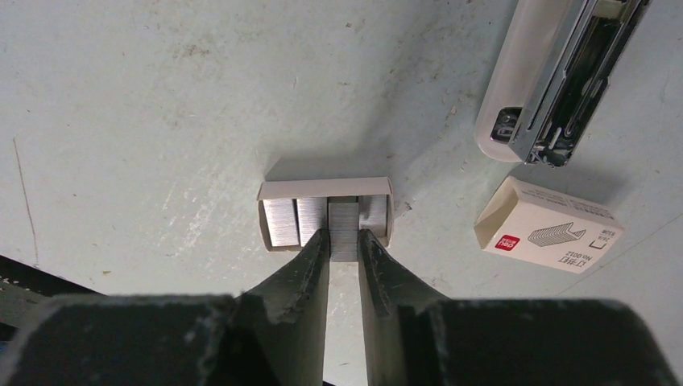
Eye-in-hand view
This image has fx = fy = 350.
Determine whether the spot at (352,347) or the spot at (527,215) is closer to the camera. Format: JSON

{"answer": "spot at (527,215)"}

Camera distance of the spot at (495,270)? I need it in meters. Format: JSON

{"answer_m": 0.184}

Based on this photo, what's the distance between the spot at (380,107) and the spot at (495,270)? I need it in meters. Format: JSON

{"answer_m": 0.112}

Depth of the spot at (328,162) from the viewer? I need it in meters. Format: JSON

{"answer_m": 0.146}

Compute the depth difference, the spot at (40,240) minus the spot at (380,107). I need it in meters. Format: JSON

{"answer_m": 0.033}

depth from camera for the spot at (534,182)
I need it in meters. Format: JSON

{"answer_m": 0.153}

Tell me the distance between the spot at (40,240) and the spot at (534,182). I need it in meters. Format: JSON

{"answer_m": 0.233}

